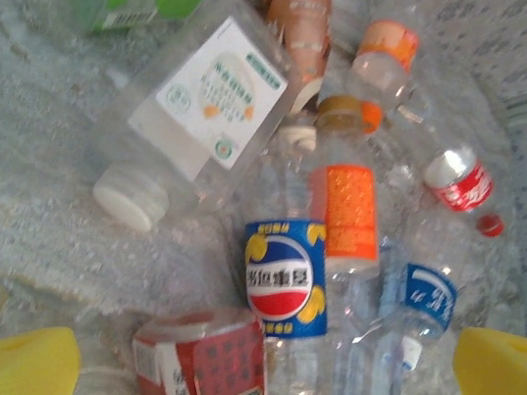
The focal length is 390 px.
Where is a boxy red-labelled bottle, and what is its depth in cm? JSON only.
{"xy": [201, 370], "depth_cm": 19.1}
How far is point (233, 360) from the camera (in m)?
0.202
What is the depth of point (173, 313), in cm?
25.4
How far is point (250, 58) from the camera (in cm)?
25.8
